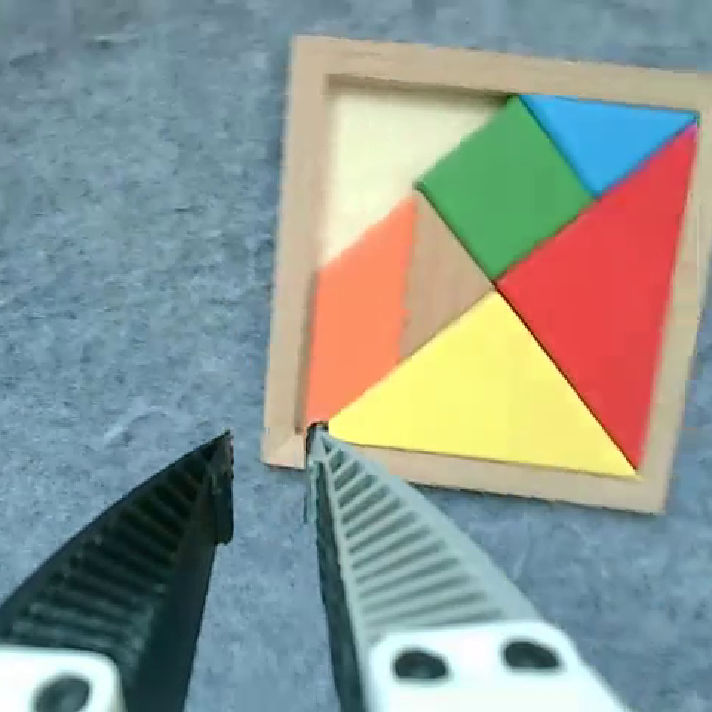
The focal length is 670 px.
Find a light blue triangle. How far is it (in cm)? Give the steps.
Position in the image: (604, 134)
Edge pixels: (598, 194), (609, 104)
Apparent span = √((609 - 598)² + (194 - 104)²) = 91 px
Physical span ≈ 2.4 cm
Distance from the camera = focal length · physical span / apparent span = 670 · 2.4 / 91 = 17.7 cm
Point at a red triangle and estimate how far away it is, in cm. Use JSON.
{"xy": [604, 297], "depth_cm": 18.8}
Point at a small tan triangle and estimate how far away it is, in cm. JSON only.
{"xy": [441, 284], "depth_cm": 19.2}
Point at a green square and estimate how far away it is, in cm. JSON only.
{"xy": [508, 184], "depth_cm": 18.5}
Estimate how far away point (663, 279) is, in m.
0.187
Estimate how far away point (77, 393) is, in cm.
21.0
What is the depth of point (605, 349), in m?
0.191
